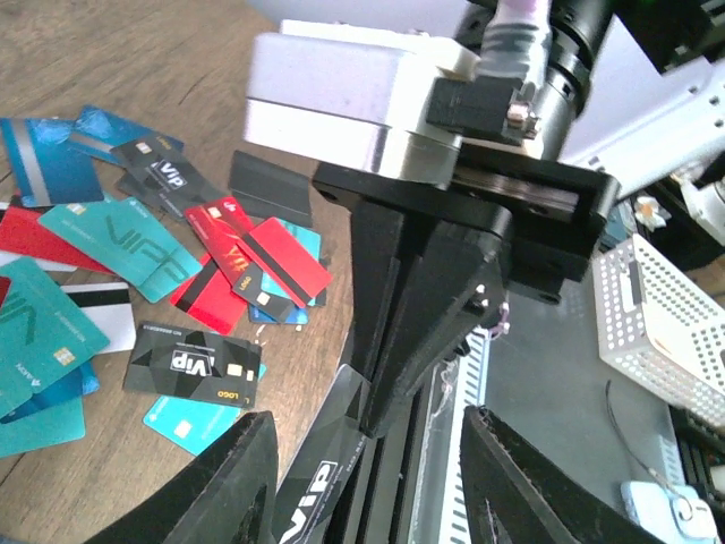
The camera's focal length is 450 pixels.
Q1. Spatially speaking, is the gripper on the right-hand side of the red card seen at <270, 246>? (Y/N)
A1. Y.

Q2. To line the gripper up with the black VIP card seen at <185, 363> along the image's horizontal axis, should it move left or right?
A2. left

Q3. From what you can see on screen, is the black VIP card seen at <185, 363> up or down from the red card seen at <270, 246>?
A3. down

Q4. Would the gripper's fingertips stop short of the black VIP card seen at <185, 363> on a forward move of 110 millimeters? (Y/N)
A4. Y.

